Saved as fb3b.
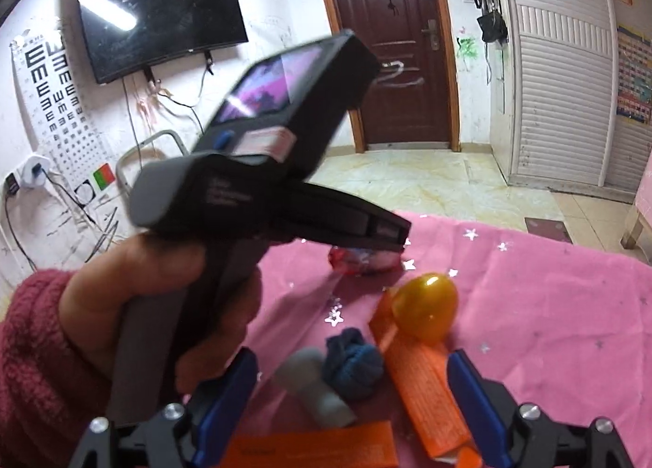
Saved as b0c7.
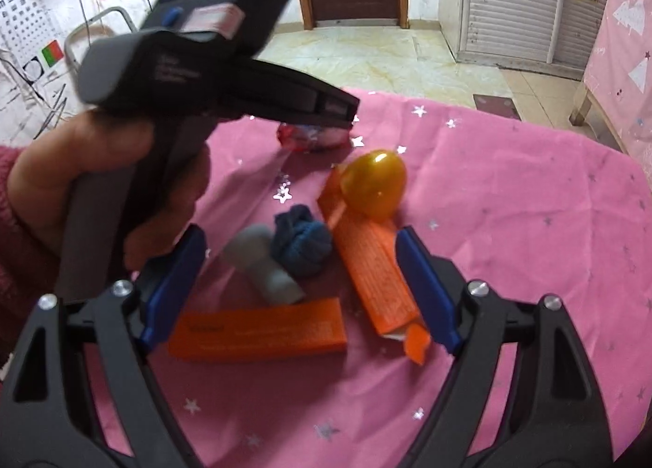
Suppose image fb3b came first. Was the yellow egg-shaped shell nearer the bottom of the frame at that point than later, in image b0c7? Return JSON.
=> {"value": "yes"}
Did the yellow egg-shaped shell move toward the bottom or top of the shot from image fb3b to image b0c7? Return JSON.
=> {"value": "top"}
